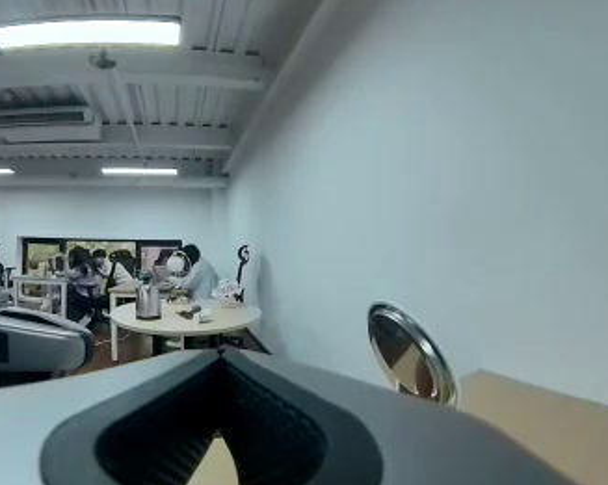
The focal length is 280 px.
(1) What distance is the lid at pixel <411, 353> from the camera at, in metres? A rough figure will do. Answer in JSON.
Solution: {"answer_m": 0.25}
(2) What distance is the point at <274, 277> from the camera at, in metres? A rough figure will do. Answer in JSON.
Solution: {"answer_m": 2.56}
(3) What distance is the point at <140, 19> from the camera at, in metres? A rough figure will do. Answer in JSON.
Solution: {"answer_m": 0.95}
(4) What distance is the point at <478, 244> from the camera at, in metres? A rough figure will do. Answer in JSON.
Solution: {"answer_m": 0.88}
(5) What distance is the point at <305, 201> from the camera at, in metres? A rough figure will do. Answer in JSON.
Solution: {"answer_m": 1.93}
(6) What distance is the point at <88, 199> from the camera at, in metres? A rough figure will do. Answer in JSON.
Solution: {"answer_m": 3.37}
